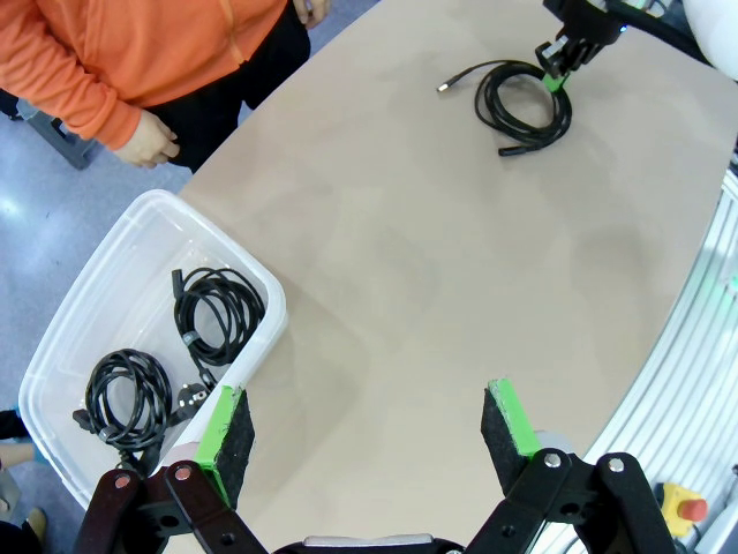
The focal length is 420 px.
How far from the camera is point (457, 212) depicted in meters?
0.479

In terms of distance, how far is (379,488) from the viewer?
424 mm

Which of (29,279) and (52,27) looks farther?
(29,279)

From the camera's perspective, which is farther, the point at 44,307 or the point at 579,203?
the point at 44,307

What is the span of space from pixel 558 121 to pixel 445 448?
421 millimetres

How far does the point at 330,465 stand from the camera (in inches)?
17.08

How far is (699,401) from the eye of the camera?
0.534 m

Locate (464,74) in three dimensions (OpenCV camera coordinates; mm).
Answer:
(129, -284, 506)

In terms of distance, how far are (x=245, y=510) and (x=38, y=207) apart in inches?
78.05

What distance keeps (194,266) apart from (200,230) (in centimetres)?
9.3

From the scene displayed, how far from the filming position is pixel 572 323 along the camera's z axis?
1.451 feet

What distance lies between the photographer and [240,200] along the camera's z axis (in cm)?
50.6

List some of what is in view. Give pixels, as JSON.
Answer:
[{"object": "clear bin", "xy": [68, 335]}]

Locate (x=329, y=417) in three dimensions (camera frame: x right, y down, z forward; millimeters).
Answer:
(-43, 146, 445)

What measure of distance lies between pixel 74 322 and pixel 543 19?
785 mm

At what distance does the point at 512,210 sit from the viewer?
474 millimetres

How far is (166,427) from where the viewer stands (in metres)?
0.414

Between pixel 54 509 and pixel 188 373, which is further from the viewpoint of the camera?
pixel 54 509
